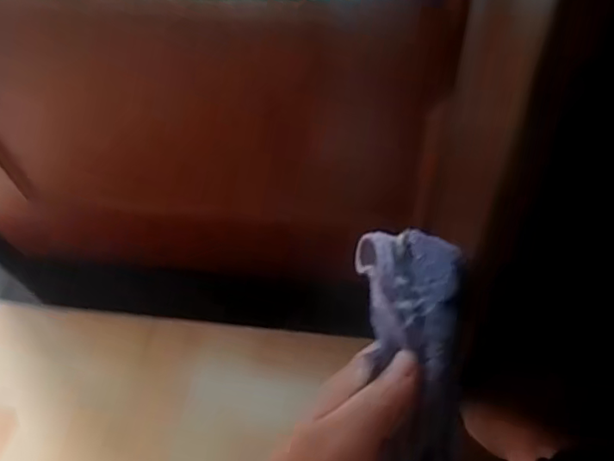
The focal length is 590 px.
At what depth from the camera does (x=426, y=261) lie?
330 millimetres

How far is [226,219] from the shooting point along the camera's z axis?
116.4 cm

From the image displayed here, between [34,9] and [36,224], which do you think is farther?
[36,224]

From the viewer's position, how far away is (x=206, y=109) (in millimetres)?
1089

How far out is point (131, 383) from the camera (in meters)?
1.032

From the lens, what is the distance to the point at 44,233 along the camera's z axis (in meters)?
1.071

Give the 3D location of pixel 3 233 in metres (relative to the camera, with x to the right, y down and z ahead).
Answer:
(-0.530, 0.008, 1.069)

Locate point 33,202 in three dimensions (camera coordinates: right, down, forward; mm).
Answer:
(-467, -44, 1044)

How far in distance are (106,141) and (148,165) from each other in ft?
0.273

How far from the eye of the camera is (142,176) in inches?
43.25

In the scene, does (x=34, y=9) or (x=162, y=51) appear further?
(x=162, y=51)

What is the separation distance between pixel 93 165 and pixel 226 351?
1.338 ft

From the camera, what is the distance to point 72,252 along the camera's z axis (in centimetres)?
109.1

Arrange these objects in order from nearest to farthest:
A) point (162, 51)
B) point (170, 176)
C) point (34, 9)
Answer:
point (34, 9)
point (162, 51)
point (170, 176)

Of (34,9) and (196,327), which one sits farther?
(196,327)

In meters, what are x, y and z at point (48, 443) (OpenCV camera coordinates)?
(-0.436, 0.362, 0.996)

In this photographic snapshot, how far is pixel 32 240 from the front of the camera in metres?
1.067

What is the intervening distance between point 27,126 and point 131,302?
364mm

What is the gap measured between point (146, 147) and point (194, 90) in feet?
0.432

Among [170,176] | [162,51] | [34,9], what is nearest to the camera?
[34,9]

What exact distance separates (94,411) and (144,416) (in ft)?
0.271

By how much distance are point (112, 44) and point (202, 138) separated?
0.219 m

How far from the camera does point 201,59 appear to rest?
1.046 m
